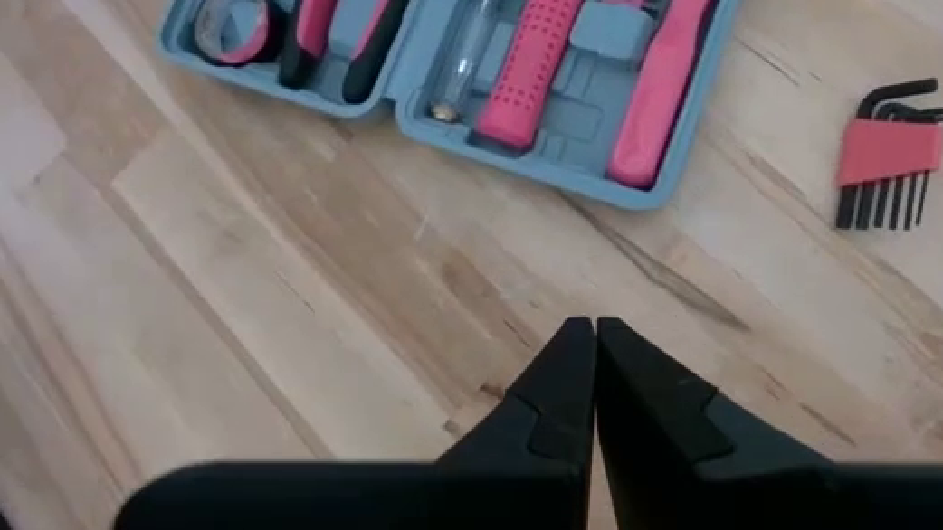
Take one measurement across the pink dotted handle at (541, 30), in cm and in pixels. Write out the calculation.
True size ≈ 2.2 cm
Endpoints: (519, 22), (567, 40)
Size in the image = √((567 − 519)² + (40 − 22)²) = 51 px
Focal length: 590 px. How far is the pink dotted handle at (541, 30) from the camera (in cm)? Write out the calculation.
Distance from the camera = focal length × true size / size in the image = 590 × 2.2 / 51 = 25.5 cm
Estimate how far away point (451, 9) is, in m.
0.256
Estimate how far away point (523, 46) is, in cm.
25.0
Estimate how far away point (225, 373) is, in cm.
26.9
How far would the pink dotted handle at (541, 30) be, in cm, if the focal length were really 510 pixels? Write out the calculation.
Distance from the camera = focal length × true size / size in the image = 510 × 2.2 / 51 = 22.0 cm
